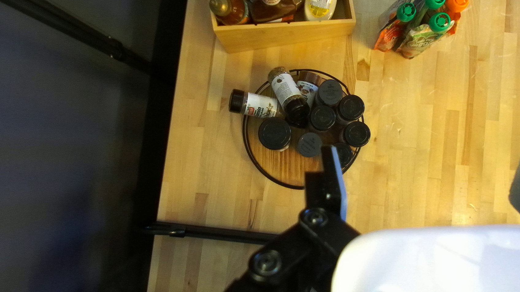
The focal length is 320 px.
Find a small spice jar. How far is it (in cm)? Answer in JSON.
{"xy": [273, 131], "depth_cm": 53.1}
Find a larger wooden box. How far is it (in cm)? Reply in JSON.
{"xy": [244, 37], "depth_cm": 62.4}
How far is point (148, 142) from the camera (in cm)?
88.4
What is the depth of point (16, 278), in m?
0.517
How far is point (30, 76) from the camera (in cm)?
52.0
